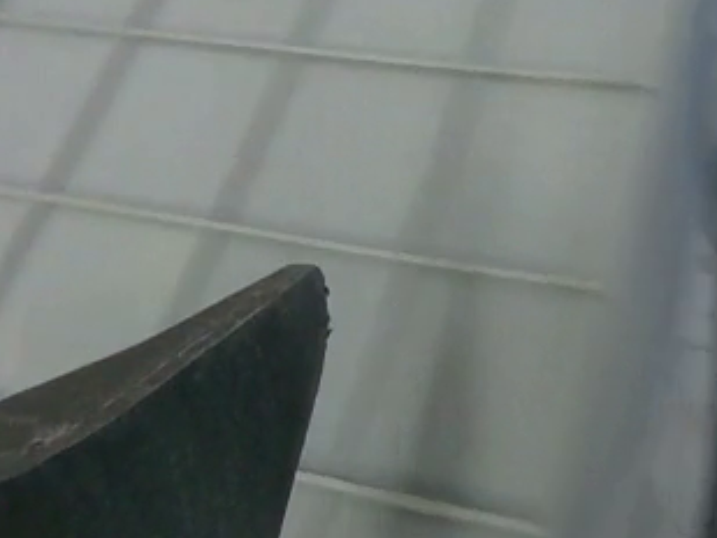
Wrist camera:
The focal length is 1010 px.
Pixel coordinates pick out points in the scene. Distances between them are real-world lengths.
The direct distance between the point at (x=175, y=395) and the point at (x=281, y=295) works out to 0.032 metres.
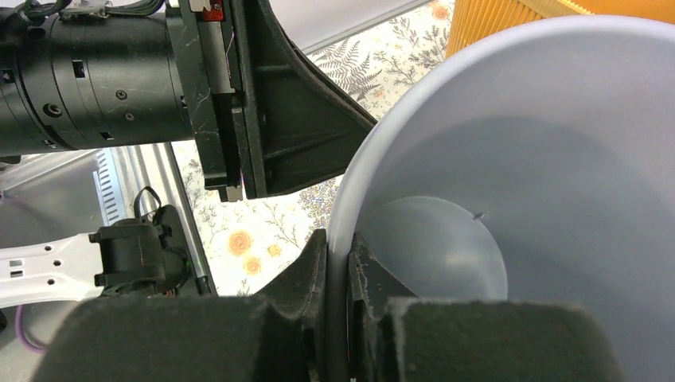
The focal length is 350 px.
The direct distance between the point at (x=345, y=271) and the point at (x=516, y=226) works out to 0.178 metres.
